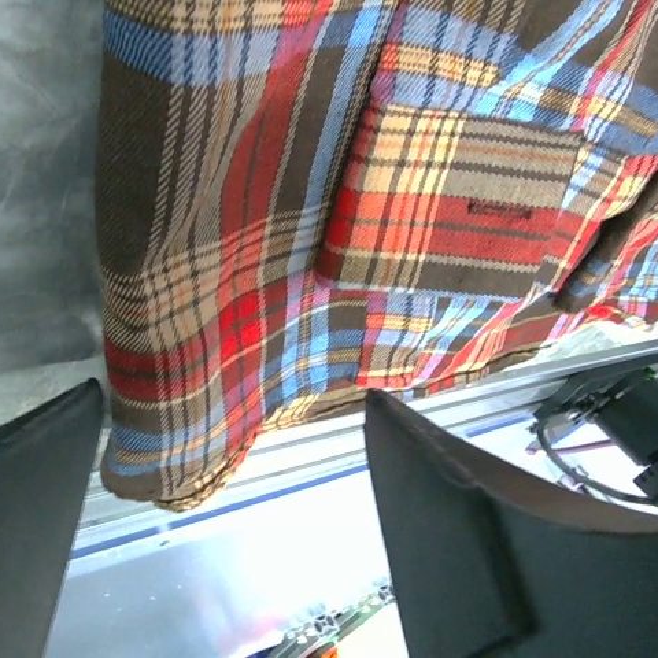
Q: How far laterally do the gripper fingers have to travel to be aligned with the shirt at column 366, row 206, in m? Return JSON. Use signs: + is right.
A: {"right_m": 0.035}
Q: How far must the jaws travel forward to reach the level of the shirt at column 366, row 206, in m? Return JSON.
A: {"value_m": 0.035}
